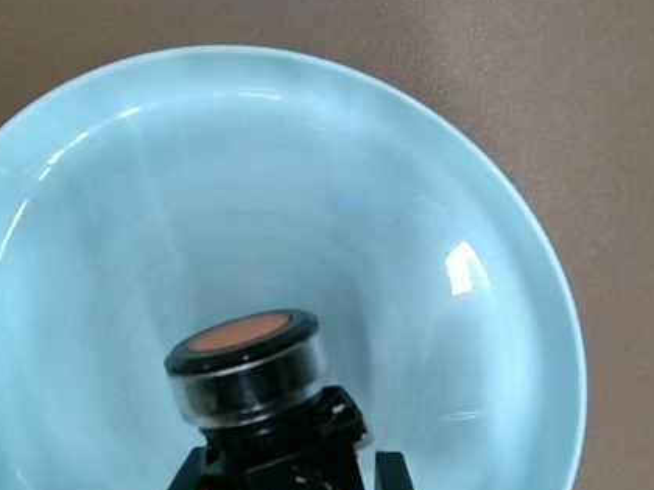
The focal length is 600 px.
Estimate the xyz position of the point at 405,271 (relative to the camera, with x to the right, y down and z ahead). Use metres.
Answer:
(0.021, 0.007, 0.162)

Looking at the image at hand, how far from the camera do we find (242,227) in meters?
0.16

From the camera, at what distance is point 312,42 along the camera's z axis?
16.0 centimetres

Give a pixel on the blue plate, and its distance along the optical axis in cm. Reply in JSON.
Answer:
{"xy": [73, 249], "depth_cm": 16.8}

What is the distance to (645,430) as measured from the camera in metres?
0.17

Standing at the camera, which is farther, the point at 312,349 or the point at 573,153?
the point at 573,153

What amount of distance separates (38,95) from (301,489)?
126 millimetres

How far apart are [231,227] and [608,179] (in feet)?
0.33

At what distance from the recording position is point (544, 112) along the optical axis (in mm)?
158

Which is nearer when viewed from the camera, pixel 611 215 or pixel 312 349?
pixel 312 349

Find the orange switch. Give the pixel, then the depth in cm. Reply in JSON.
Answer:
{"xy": [263, 405], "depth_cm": 12.4}

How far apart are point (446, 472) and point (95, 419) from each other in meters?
0.10

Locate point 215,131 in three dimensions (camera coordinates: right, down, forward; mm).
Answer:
(-29, -29, 159)

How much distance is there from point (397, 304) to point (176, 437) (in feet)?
0.25

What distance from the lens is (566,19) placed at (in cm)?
15.4

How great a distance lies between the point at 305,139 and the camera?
0.515 feet

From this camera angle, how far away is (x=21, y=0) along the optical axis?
0.16 m

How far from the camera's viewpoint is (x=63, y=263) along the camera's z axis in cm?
16.9
